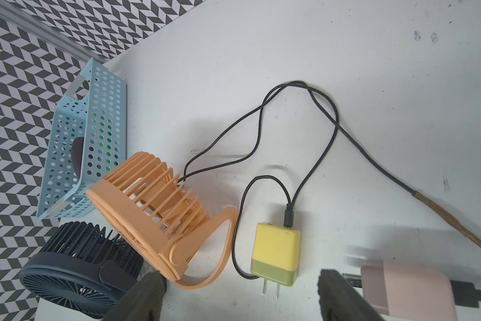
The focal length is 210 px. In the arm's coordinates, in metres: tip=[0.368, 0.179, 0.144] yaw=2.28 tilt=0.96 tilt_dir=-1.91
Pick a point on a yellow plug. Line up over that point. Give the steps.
Yellow plug: pixel (274, 250)
Going straight down, the gripper lands at: (312, 255)
Gap right in the image ~ -0.024 m
Gap up in the image ~ 0.005 m
Image right, in the arm's axes = (cos(yaw), sin(yaw)) = (cos(2.28), sin(2.28)) = (-0.651, 0.759)
Image up, in the arm's axes = (-sin(yaw), cos(yaw)) = (-0.759, -0.651)
Move = gap right * image right + gap up * image up = -0.024 * (-0.651, 0.759) + 0.005 * (-0.759, -0.651) = (0.012, -0.021) m
New position = tip + move = (0.368, 0.179) + (0.012, -0.021) = (0.380, 0.158) m
Distance to move = sqrt(0.012**2 + (-0.021)**2) = 0.024 m
Lined up already (within 0.02 m)? 0.024 >= 0.02, so no
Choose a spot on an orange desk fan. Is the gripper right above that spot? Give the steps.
Orange desk fan: pixel (149, 218)
Going straight down, the gripper lands at: (312, 255)
Gap right in the image ~ -0.104 m
Gap up in the image ~ 0.028 m
Image right, in the arm's axes = (cos(yaw), sin(yaw)) = (cos(2.28), sin(2.28)) = (-0.651, 0.759)
Image up, in the arm's axes = (-sin(yaw), cos(yaw)) = (-0.759, -0.651)
Move = gap right * image right + gap up * image up = -0.104 * (-0.651, 0.759) + 0.028 * (-0.759, -0.651) = (0.046, -0.097) m
New position = tip + move = (0.368, 0.179) + (0.046, -0.097) = (0.414, 0.082) m
Distance to move = sqrt(0.046**2 + (-0.097)**2) = 0.107 m
Lined up (within 0.02 m)? 0.107 >= 0.02, so no
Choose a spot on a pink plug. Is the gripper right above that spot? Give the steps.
Pink plug: pixel (409, 291)
Going straight down, the gripper lands at: (312, 255)
Gap right in the image ~ 0.063 m
Gap up in the image ~ -0.014 m
Image right, in the arm's axes = (cos(yaw), sin(yaw)) = (cos(2.28), sin(2.28)) = (-0.651, 0.759)
Image up, in the arm's axes = (-sin(yaw), cos(yaw)) = (-0.759, -0.651)
Move = gap right * image right + gap up * image up = 0.063 * (-0.651, 0.759) + (-0.014) * (-0.759, -0.651) = (-0.030, 0.057) m
New position = tip + move = (0.368, 0.179) + (-0.030, 0.057) = (0.338, 0.236) m
Distance to move = sqrt((-0.030)**2 + 0.057**2) = 0.064 m
Lined up (within 0.02 m)? 0.064 >= 0.02, so no
